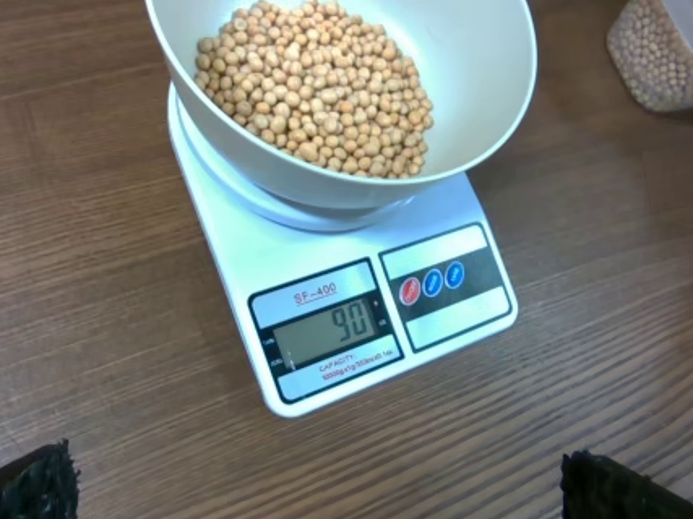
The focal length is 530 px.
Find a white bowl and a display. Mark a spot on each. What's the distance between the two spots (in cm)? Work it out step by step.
White bowl: pixel (466, 38), depth ≈ 26.3 cm
Display: pixel (340, 325), depth ≈ 26.0 cm
Difference across the image ≈ 15.7 cm
Depth difference = 26.3 - 26.0 = 0.3 cm
Total distance = √(difference across the image² + depth difference²) = √(15.7² + 0.3²) = 15.7 cm
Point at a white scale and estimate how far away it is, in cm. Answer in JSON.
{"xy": [369, 289], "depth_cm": 26.8}
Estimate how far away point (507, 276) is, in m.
0.316
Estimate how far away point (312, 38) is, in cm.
26.8
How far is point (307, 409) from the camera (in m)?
0.249
